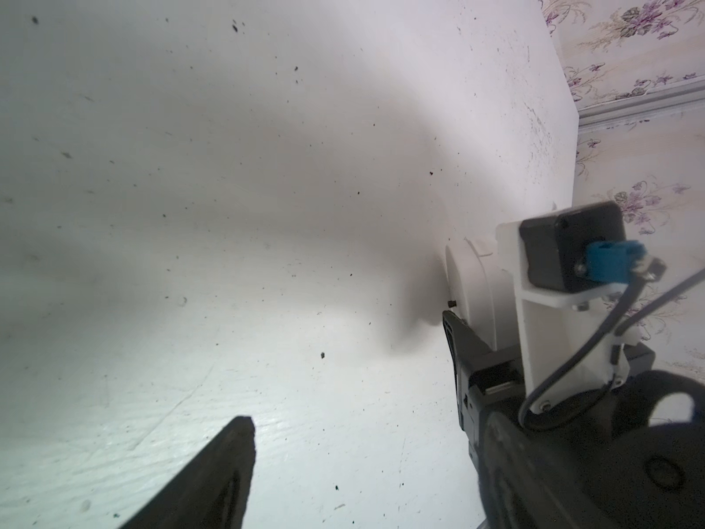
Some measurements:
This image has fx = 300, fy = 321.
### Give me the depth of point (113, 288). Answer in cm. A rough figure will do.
The camera is 12 cm from point (113, 288).

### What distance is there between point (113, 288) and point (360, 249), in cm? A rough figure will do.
They're about 13 cm apart.

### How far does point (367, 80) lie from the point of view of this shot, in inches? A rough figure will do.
Close to 8 in.

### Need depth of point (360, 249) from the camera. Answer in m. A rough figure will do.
0.20 m.

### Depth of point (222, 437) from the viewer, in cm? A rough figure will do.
I'd say 9 cm.

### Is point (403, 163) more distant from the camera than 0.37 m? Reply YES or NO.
NO

